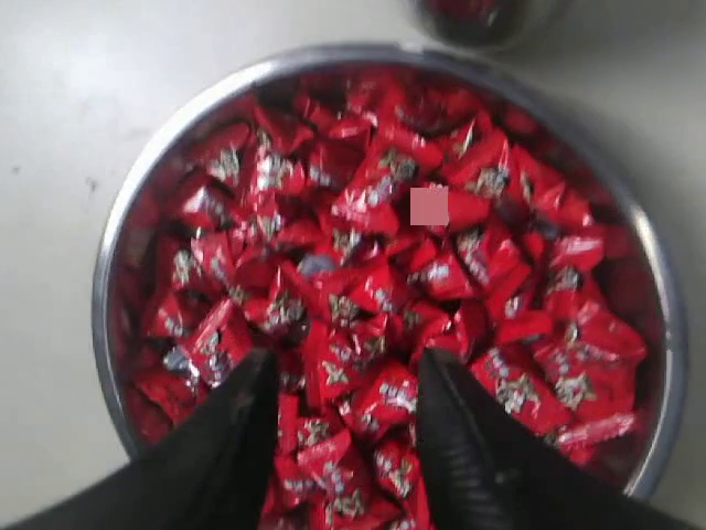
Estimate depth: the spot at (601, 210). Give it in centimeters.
19.3 cm.
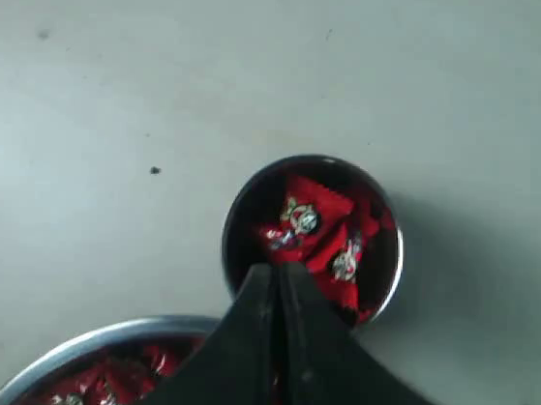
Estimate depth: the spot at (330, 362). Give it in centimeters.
7.6 cm.
